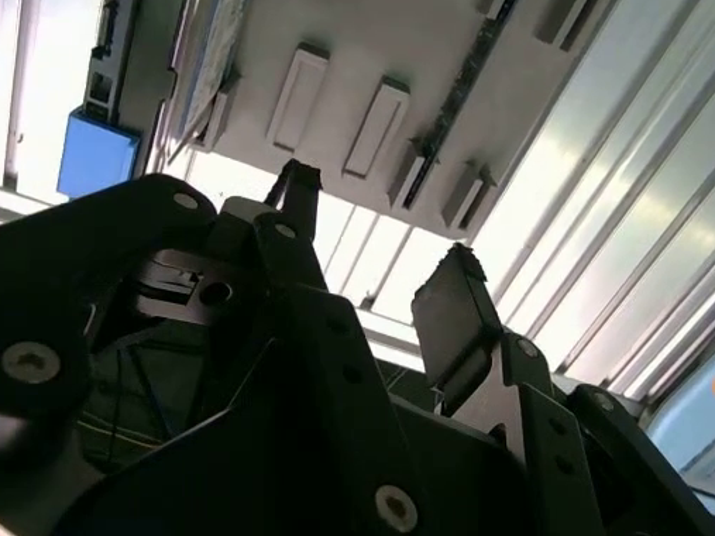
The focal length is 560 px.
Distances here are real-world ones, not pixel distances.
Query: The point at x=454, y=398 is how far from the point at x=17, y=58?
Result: ~0.310 m
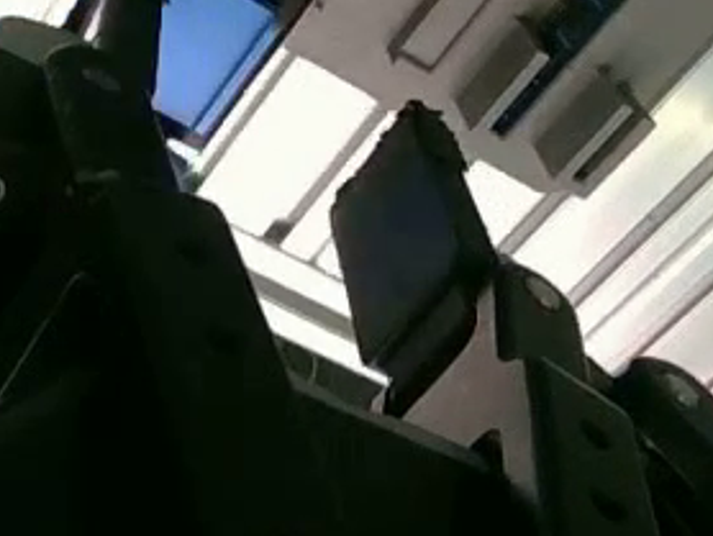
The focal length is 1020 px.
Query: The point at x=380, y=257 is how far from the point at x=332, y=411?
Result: ~0.052 m
